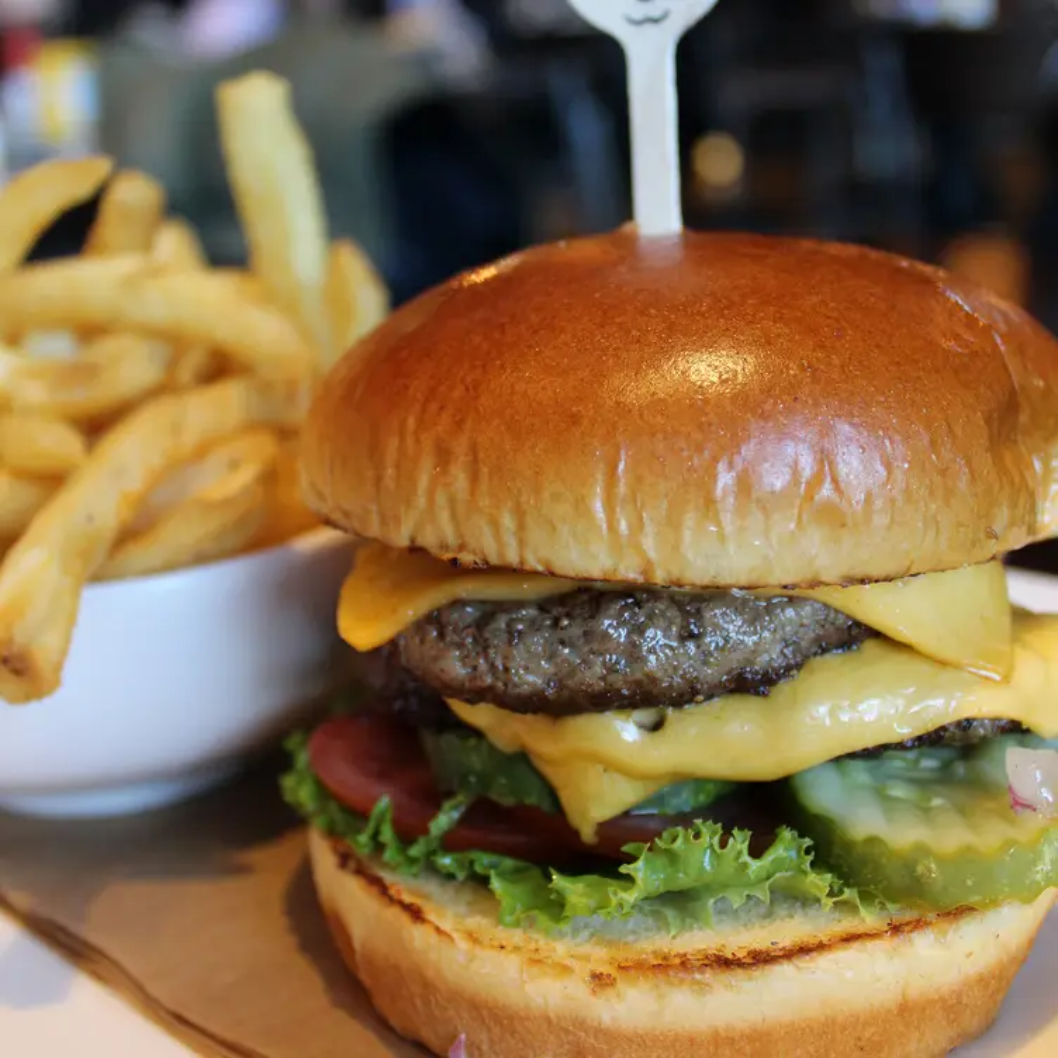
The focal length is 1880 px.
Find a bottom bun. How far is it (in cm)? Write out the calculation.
Pixel: (664, 977)
Endpoints: (343, 954), (1008, 988)
Size in pixels = √((1008 − 343)² + (988 − 954)²) = 666 px
Actual size ≈ 9.2 cm
Distance = focal length × actual size ÷ size in pixels = 1880 × 9.2 ÷ 666 = 26.0 cm
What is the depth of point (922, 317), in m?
0.26
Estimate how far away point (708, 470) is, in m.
0.24
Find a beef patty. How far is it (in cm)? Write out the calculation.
Pixel: (619, 649)
Endpoints: (400, 657), (872, 632)
Size in pixels = √((872 − 400)² + (657 − 632)²) = 473 px
Actual size ≈ 6.6 cm
Distance = focal length × actual size ÷ size in pixels = 1880 × 6.6 ÷ 473 = 26.2 cm
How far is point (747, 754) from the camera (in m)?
0.26
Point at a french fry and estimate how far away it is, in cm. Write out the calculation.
Pixel: (276, 194)
Endpoints: (245, 76), (321, 349)
Size in pixels = √((321 − 245)² + (349 − 76)²) = 283 px
Actual size ≈ 5.3 cm
Distance = focal length × actual size ÷ size in pixels = 1880 × 5.3 ÷ 283 = 35.2 cm
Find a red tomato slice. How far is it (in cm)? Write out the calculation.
Pixel: (418, 798)
Endpoints: (308, 750), (725, 820)
Size in pixels = √((725 − 308)² + (820 − 750)²) = 423 px
Actual size ≈ 6.5 cm
Distance = focal length × actual size ÷ size in pixels = 1880 × 6.5 ÷ 423 = 28.9 cm
